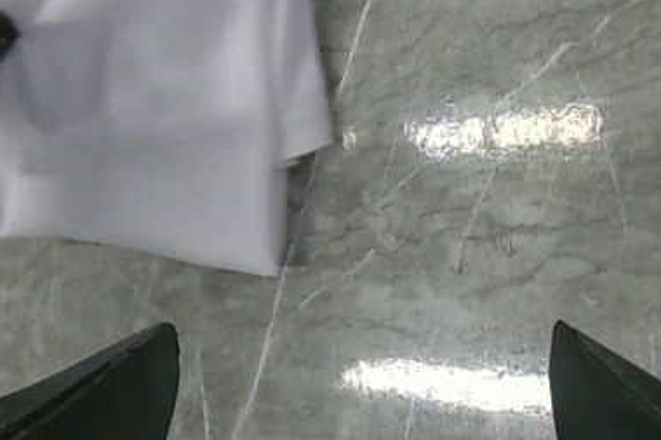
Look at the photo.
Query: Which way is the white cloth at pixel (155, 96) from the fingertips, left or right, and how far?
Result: Left by 9 cm
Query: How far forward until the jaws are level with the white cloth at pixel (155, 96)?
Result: 15 cm
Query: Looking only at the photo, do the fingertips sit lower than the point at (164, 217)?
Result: Yes
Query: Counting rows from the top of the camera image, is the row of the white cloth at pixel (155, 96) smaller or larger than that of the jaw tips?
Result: Smaller
